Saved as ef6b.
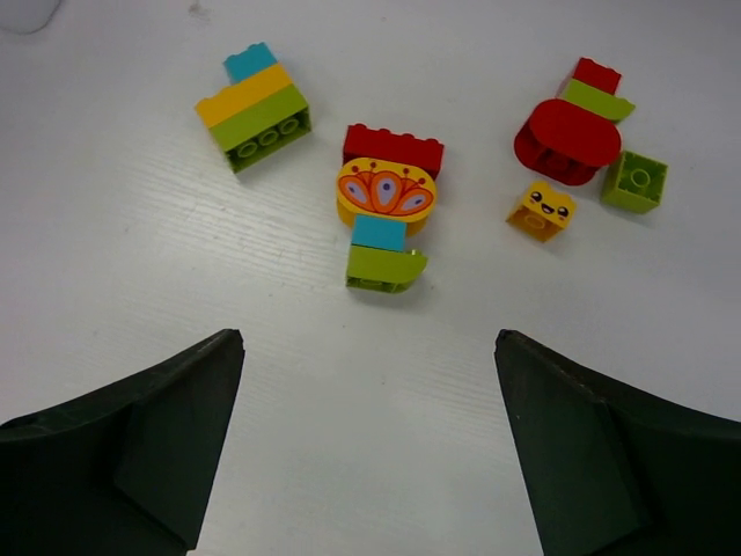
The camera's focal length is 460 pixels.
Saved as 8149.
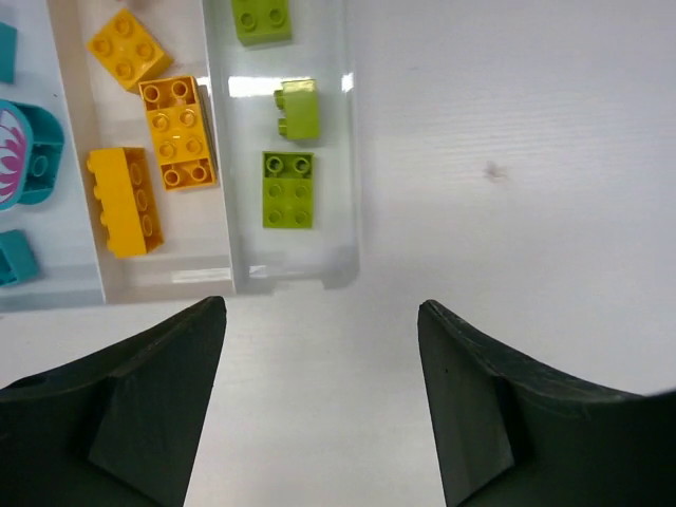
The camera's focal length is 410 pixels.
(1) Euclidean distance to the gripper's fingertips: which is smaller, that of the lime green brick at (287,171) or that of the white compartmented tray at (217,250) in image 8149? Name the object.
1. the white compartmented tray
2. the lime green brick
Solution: 2. the lime green brick
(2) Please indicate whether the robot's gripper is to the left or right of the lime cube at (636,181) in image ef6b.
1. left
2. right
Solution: 1. left
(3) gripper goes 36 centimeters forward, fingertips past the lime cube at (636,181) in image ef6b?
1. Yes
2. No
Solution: 1. Yes
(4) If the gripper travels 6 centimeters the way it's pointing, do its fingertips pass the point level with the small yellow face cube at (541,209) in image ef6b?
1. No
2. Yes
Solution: 1. No
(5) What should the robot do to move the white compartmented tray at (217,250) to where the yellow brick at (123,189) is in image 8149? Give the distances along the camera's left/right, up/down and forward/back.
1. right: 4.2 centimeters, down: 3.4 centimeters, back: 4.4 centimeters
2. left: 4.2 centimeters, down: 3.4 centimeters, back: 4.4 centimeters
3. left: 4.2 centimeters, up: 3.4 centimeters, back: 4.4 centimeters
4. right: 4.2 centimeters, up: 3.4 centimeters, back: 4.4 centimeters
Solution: 3. left: 4.2 centimeters, up: 3.4 centimeters, back: 4.4 centimeters
